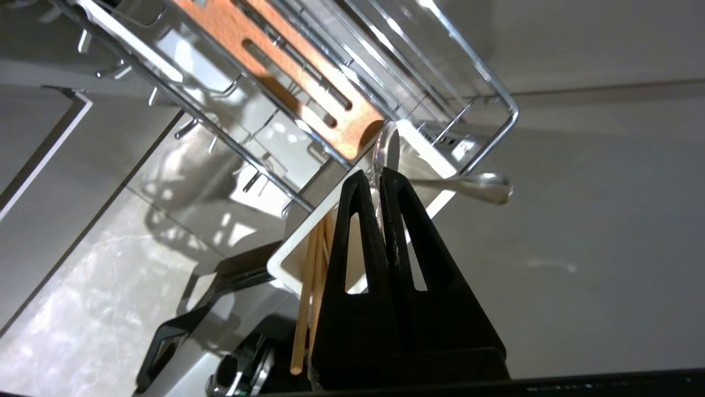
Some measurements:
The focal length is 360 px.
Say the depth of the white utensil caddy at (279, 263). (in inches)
approx. 11.2in
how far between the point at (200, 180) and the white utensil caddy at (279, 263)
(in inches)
approx. 25.2in
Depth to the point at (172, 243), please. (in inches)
approx. 34.1in
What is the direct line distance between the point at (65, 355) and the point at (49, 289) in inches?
approx. 7.3in
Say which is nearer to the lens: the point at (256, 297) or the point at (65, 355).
the point at (256, 297)
